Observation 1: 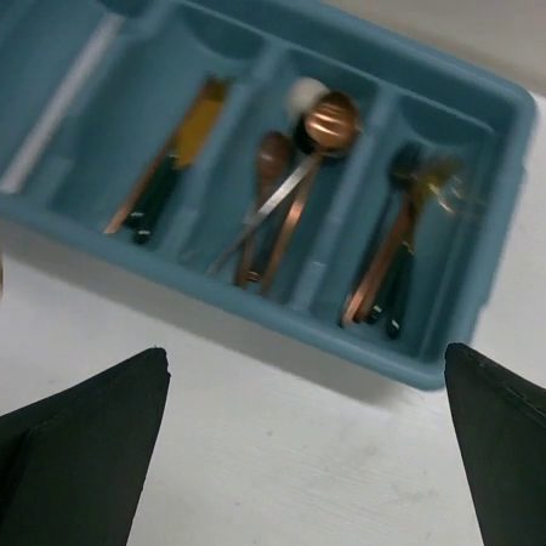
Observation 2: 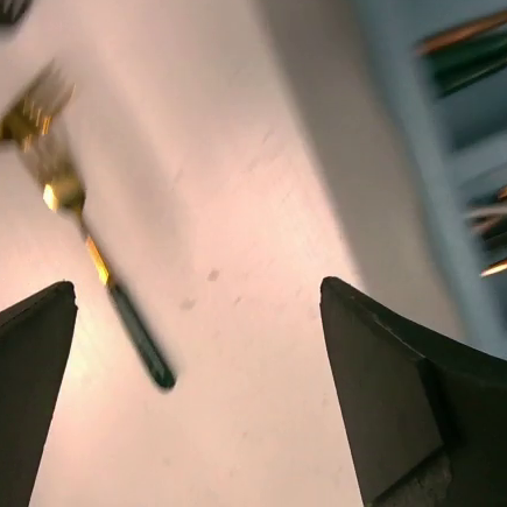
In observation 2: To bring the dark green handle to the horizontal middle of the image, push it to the right.
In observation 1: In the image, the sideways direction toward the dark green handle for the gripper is right.
